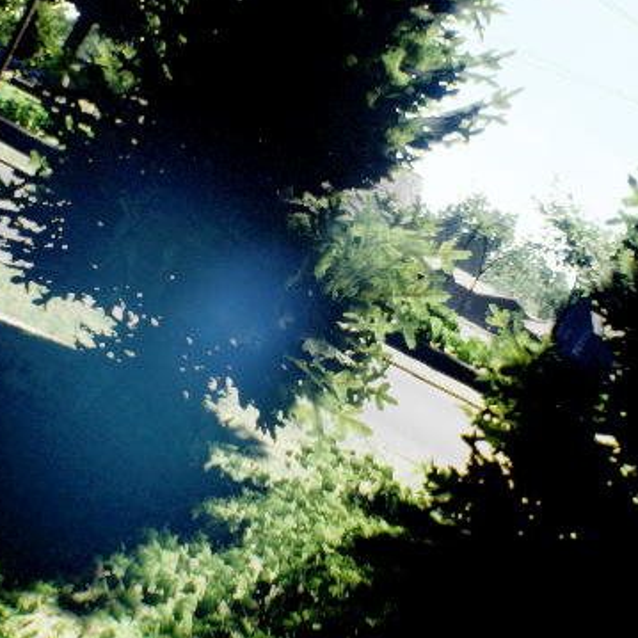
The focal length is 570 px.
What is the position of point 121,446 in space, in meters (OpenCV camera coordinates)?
(-1.47, 0.94, 4.34)

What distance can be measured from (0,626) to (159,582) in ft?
3.08

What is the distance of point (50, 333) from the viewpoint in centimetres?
810

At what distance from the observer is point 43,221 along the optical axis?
15.6 feet

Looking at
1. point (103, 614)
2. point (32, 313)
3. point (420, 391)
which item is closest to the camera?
point (103, 614)

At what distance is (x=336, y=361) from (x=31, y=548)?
2830mm

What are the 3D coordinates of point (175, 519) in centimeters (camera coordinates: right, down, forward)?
(-94, 129, 384)

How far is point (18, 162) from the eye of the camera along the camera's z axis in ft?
59.4

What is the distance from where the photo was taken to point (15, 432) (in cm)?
392

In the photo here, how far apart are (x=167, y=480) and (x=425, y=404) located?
13.8m

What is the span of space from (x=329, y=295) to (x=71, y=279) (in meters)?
1.95

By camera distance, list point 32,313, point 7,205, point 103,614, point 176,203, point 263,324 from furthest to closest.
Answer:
point 7,205 > point 32,313 > point 176,203 > point 263,324 > point 103,614

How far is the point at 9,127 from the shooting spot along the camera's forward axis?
20.1m

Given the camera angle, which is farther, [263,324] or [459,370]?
[459,370]

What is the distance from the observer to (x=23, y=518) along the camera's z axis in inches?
125

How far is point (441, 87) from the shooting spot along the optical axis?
423 centimetres

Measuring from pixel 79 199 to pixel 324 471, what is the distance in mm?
3498

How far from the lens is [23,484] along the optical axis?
3400 mm

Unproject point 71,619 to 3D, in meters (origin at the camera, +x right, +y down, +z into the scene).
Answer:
(-1.15, 1.39, 2.79)

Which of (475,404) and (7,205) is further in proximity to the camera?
(475,404)

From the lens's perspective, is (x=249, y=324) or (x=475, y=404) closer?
(x=249, y=324)

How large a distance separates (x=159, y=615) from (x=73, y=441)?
1.49 metres

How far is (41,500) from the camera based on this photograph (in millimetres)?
3459
